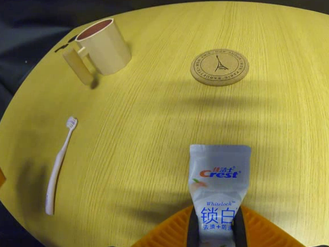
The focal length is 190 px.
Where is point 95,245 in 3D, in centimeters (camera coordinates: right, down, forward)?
(-10.8, 17.7, 18.2)

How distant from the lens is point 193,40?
32.7 centimetres

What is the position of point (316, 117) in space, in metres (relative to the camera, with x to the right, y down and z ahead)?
(0.188, -0.012, 0.173)

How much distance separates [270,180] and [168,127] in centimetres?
14.2

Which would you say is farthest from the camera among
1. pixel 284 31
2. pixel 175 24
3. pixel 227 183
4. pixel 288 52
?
pixel 175 24

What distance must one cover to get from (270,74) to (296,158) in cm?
14.7

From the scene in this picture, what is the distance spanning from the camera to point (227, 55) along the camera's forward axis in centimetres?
27.4

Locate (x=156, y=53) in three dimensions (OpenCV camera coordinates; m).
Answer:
(-0.023, -0.154, 0.336)

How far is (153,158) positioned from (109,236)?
13.3 cm

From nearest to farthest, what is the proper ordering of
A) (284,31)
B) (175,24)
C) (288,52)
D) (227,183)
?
(227,183)
(288,52)
(284,31)
(175,24)

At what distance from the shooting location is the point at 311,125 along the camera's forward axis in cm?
17.1

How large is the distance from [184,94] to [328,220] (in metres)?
0.260

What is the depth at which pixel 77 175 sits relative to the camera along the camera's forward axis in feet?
0.804

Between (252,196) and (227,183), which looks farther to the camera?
(252,196)

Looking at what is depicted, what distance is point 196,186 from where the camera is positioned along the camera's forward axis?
12.8 centimetres

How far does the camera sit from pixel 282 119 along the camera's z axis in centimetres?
18.8

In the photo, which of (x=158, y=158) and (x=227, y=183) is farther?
(x=158, y=158)

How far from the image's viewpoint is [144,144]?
23.4 cm

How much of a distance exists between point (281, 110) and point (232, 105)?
0.210ft

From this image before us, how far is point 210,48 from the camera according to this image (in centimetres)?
29.8

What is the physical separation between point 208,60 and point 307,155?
218 mm

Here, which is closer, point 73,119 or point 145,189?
point 145,189

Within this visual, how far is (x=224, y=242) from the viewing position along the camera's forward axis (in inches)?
3.74
